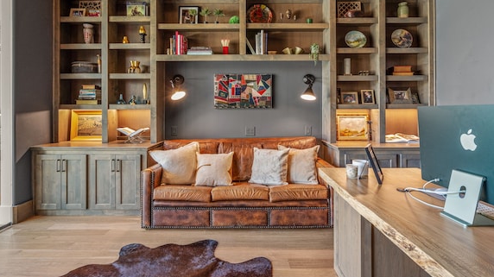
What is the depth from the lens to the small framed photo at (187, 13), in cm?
409.4
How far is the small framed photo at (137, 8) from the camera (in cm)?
405.1
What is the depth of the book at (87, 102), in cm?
400.8
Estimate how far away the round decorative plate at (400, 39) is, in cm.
401.2
